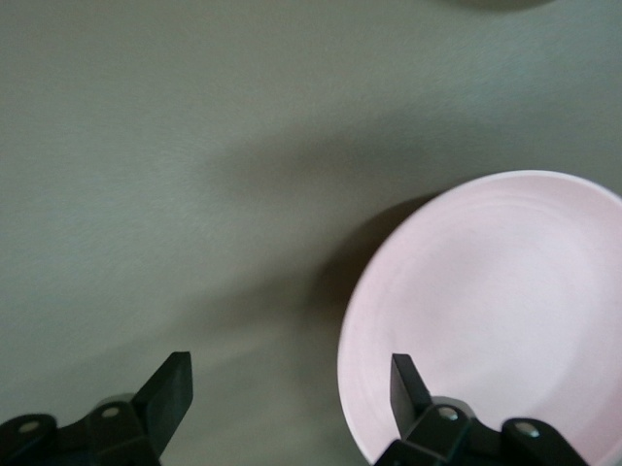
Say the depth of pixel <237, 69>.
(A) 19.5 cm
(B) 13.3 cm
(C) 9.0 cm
A
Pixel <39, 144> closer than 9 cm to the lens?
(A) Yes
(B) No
B
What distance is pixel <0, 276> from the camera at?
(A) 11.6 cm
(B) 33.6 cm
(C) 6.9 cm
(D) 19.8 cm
D
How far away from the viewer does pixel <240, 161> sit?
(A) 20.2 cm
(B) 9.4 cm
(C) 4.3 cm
A
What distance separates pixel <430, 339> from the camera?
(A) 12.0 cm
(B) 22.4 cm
B
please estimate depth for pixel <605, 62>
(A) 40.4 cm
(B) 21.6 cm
B
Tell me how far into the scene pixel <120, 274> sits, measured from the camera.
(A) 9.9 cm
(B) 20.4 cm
B
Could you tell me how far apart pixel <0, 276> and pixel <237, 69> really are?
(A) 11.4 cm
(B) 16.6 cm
B
